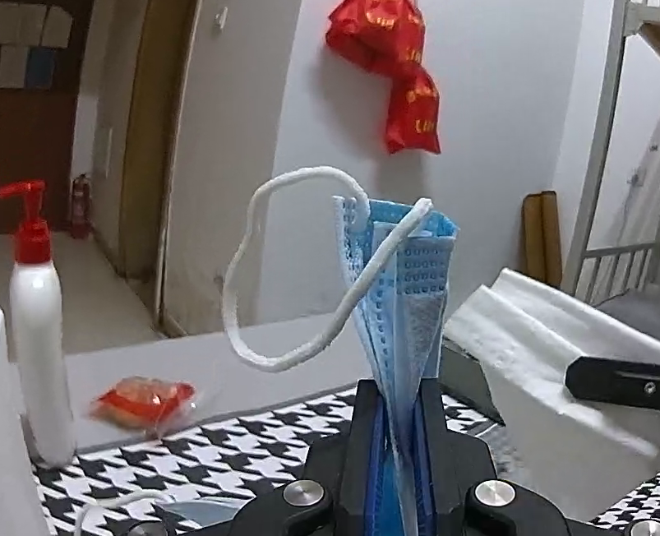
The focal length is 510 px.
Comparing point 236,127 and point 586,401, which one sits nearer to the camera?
point 586,401

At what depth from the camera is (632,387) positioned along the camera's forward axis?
170mm

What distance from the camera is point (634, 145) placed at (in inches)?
78.52

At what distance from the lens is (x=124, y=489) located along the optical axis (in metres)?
0.312

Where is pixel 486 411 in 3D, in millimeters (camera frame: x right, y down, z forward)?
(151, 143, 469)

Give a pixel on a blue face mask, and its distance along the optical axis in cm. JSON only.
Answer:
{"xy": [405, 284], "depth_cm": 10.6}

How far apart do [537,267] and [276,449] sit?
2168mm

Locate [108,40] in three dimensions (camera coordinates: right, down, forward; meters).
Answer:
(-1.645, -1.604, 3.139)

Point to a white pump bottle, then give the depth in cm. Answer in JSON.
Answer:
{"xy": [41, 333], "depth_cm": 29.0}

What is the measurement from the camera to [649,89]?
6.207 feet

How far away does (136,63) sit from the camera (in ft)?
8.087

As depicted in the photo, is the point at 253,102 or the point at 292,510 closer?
the point at 292,510

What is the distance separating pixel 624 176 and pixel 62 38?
3.629 m

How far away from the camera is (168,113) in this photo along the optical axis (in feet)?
8.466

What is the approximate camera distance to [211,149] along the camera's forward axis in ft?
5.664

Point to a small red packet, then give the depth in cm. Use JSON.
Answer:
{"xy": [146, 400], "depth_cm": 38.7}

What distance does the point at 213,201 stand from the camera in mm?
1728

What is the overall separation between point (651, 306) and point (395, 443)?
1845mm

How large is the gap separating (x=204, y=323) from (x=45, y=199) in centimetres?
228.7

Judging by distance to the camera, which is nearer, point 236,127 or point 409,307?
point 409,307
